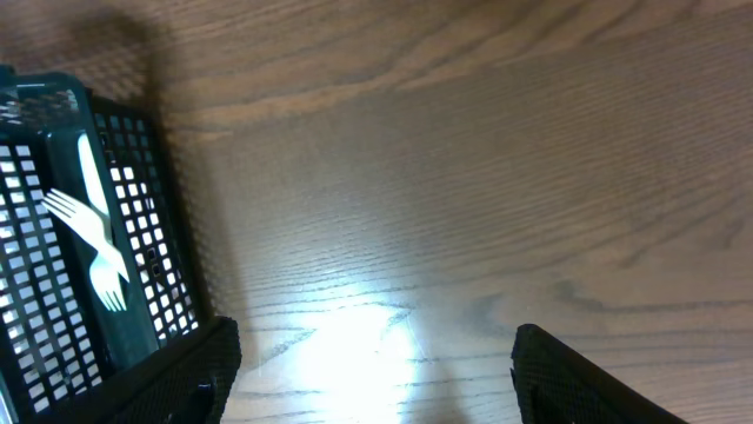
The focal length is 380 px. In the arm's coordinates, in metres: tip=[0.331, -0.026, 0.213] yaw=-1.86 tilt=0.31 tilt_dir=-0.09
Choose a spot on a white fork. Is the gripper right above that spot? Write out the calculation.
White fork: pixel (68, 210)
Going straight down, the gripper lands at: (391, 218)
Error right in the image: about -0.271 m
Error up in the image: about 0.005 m
Image right, in the arm's axes = (cos(yaw), sin(yaw)) = (cos(-1.86), sin(-1.86)) = (-0.285, -0.958)
Image up, in the arm's axes = (-sin(yaw), cos(yaw)) = (0.958, -0.285)
Move = error right * image right + error up * image up = -0.271 * (-0.285, -0.958) + 0.005 * (0.958, -0.285) = (0.082, 0.258) m
Target = tip + move = (0.331, -0.026) + (0.082, 0.258) = (0.413, 0.232) m
Distance to move = sqrt(0.082^2 + 0.258^2) = 0.271 m
Lined up (within 0.02 m)? 0.271 >= 0.02, so no
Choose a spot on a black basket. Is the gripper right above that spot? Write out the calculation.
Black basket: pixel (72, 342)
Going straight down, the gripper lands at: (391, 218)
Error right in the image: about -0.270 m
Error up in the image: about -0.107 m
Image right, in the arm's axes = (cos(yaw), sin(yaw)) = (cos(-1.86), sin(-1.86)) = (-0.285, -0.958)
Image up, in the arm's axes = (-sin(yaw), cos(yaw)) = (0.958, -0.285)
Move = error right * image right + error up * image up = -0.270 * (-0.285, -0.958) + (-0.107) * (0.958, -0.285) = (-0.026, 0.289) m
Target = tip + move = (0.331, -0.026) + (-0.026, 0.289) = (0.305, 0.263) m
Distance to move = sqrt((-0.026)^2 + 0.289^2) = 0.290 m
Lined up (within 0.02 m)? 0.290 >= 0.02, so no
